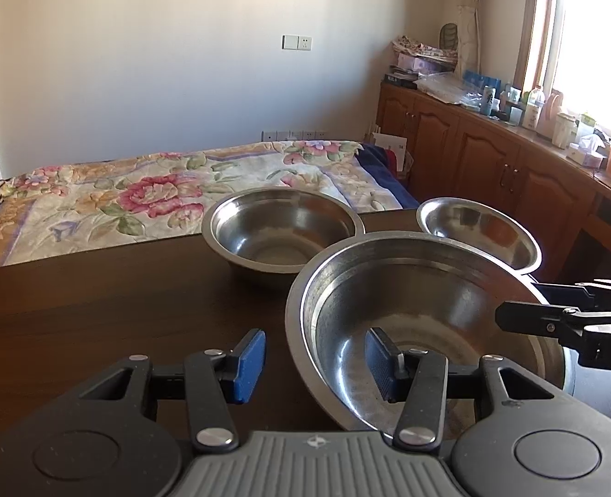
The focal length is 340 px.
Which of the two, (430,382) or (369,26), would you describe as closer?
(430,382)

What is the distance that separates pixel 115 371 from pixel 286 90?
2036mm

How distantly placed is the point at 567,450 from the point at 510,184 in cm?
144.4

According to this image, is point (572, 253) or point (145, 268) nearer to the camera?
point (145, 268)

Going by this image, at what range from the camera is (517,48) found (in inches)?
52.26

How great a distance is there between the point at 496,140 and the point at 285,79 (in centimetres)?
121.8

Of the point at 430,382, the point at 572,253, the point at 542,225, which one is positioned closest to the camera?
the point at 430,382

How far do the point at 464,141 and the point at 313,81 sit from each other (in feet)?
3.19

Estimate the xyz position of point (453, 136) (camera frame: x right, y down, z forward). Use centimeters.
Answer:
(71.6, -55.3, 149.5)

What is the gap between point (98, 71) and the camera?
1431 millimetres

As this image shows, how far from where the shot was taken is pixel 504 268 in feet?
0.67

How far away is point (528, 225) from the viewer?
3.751ft

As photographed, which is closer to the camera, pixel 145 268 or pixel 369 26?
pixel 145 268

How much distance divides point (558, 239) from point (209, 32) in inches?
75.81

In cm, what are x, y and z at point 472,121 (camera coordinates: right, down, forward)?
(75.8, -58.4, 135.3)

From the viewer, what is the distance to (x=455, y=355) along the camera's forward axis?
207mm

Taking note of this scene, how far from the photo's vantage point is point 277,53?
5.658 ft

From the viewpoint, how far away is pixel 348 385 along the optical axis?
0.19 meters

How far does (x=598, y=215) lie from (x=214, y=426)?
129.0cm

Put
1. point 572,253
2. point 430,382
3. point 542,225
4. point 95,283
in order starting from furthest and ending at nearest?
point 542,225 → point 572,253 → point 95,283 → point 430,382

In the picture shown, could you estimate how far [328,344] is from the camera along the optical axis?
0.640 ft

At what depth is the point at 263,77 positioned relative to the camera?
5.860ft

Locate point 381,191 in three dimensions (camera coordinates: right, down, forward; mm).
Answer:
(240, -181, 1061)
